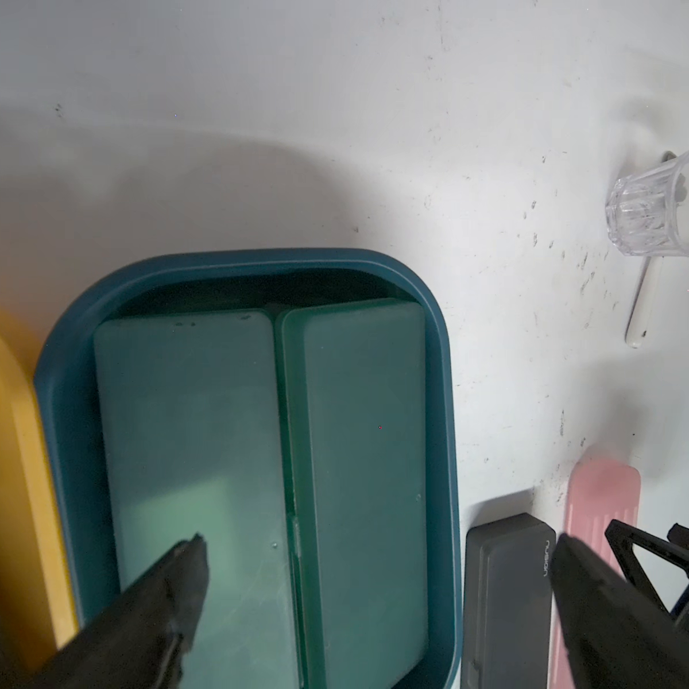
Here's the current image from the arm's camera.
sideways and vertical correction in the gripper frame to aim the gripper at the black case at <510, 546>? 9.5 cm to the right; 16.6 cm down
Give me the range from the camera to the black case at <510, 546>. 28.1 cm
